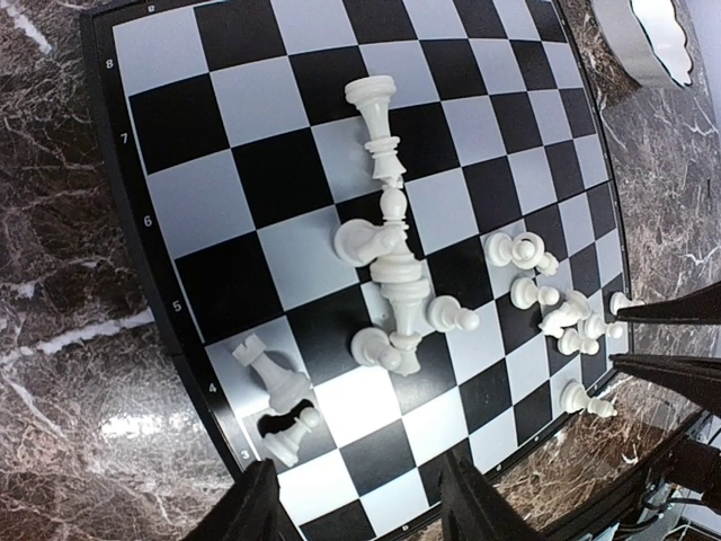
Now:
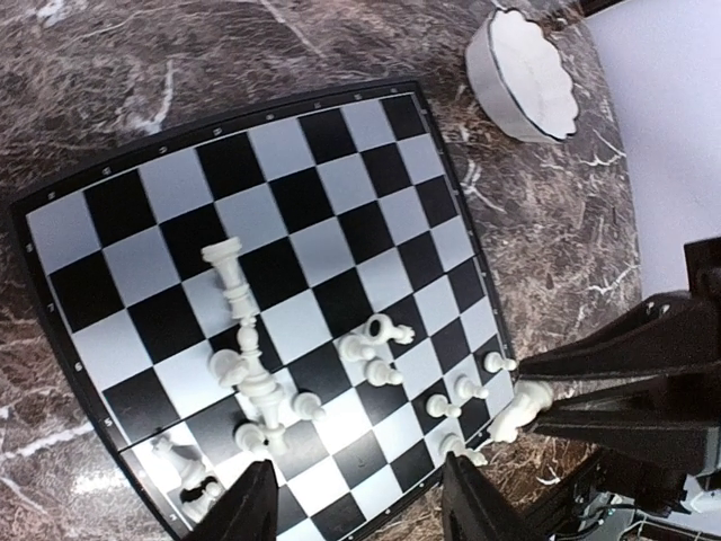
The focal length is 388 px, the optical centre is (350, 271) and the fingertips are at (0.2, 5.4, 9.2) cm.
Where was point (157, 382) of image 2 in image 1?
[258, 254]
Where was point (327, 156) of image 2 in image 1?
[478, 33]
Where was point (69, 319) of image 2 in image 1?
[145, 156]
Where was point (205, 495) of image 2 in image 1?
[299, 424]
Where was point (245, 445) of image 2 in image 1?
[367, 357]
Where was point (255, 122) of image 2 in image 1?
out of view
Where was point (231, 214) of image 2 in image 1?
[377, 63]
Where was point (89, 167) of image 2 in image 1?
out of view
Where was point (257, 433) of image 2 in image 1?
[384, 340]
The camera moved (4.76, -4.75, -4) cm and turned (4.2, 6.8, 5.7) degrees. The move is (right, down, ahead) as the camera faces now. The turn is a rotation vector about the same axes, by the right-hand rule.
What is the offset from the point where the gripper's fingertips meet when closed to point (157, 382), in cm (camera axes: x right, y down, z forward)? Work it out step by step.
Same point in image 1: (258, 254)
Lens distortion: too large to triangulate
Estimated depth ≈ 17.2 cm
Right of the camera ≈ -9.7 cm
Down from the camera ≈ 5.5 cm
From the fingertips = (right, down, depth) - fingertips = (-9.7, 5.5, 17.2) - (0.2, 5.4, 9.2) = (-9.9, 0.1, 8.0) cm
Between the fingers? no
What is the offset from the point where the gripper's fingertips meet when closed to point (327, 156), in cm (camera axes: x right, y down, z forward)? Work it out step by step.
Same point in image 1: (478, 33)
Lens distortion: too large to triangulate
Estimated depth ≈ 22.2 cm
Right of the camera ≈ -1.4 cm
Down from the camera ≈ -6.8 cm
From the fingertips = (right, down, depth) - fingertips = (-1.4, -6.8, 22.2) - (0.2, 5.4, 9.2) = (-1.6, -12.2, 13.0) cm
Between the fingers? no
